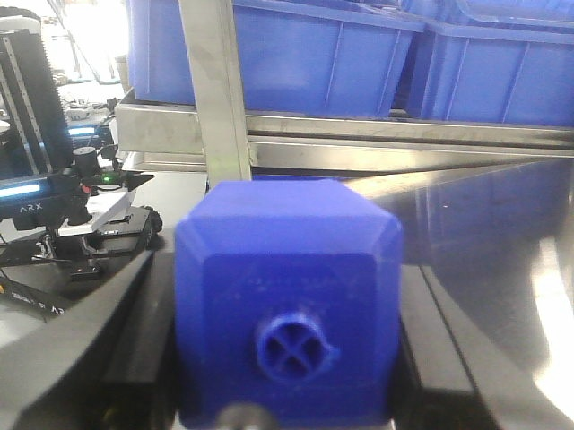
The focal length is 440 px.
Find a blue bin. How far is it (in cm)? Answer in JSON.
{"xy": [477, 73], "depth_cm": 70.0}
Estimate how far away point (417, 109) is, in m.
0.76
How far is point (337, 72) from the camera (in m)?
0.73
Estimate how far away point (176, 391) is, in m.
0.09
